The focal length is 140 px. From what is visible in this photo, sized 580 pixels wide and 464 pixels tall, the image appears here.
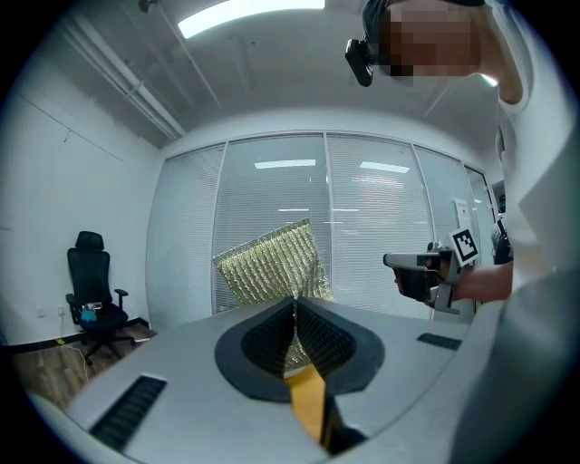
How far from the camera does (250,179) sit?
130.1 centimetres

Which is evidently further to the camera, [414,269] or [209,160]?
[209,160]

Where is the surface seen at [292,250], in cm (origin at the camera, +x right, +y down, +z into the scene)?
(-0.1, 1.8, 11.8)

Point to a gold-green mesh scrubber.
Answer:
[267, 264]

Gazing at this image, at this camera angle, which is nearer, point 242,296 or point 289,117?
point 242,296

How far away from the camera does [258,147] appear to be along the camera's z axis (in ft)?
4.455

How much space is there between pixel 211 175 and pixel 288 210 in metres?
1.001

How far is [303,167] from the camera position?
127.3cm

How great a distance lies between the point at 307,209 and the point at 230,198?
0.777 metres

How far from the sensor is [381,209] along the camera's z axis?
1.148 m

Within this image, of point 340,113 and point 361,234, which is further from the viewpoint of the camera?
point 340,113

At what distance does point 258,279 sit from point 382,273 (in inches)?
51.18

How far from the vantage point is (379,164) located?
4.003ft

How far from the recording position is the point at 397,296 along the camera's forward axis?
3.288ft

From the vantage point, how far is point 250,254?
110 mm

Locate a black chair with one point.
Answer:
(93, 304)

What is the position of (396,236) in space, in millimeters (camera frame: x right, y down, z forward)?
(961, 53, 1096)

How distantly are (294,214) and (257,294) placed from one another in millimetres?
1121

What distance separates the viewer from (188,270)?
1218mm
